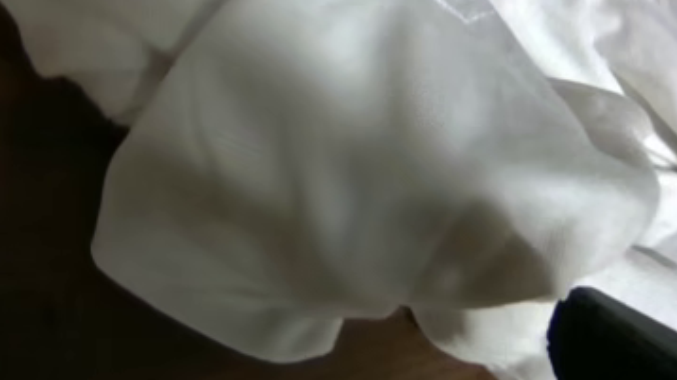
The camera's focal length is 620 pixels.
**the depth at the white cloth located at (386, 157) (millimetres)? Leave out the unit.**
112

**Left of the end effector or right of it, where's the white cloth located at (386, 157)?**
right

